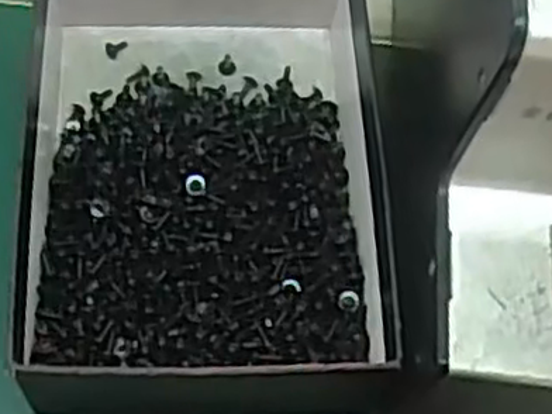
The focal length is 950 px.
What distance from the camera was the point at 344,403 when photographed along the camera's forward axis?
0.32m

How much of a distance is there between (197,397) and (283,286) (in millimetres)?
46

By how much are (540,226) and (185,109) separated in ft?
0.47

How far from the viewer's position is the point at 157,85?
1.174 ft

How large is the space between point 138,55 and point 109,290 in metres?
0.10

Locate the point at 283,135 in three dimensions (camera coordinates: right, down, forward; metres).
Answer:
(0.002, -0.026, 0.350)

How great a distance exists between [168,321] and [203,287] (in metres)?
0.02

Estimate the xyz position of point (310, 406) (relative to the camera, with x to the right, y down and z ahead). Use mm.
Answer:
(11, 65, 317)

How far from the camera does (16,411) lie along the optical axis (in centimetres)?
30.2

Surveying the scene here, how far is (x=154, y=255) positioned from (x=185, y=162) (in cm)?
3.8

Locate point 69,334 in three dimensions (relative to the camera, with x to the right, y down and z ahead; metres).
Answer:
(-0.064, 0.040, 0.293)

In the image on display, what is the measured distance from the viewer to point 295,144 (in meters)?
0.35

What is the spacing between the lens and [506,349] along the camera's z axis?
24.9 centimetres

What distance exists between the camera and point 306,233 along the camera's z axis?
326mm

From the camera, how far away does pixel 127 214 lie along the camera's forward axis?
0.33 m

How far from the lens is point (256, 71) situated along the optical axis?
367mm

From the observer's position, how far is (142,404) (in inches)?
12.17

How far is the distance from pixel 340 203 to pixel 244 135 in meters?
0.04
